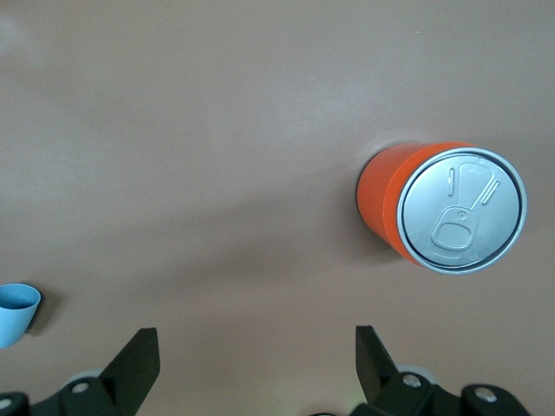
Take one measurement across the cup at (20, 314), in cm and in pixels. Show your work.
Physical size ≈ 10.7 cm
Edge pixels: (20, 283), (20, 337)
Size in the image = 337 - 283 = 54 px
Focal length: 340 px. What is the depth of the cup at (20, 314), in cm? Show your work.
Distance = focal length × physical size / size in the image = 340 × 10.7 / 54 = 67.4 cm
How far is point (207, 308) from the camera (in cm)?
67.7
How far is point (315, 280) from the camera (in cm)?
65.9
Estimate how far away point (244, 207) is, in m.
0.636
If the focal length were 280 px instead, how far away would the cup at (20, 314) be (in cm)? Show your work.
Distance = focal length × physical size / size in the image = 280 × 10.7 / 54 = 55.5 cm
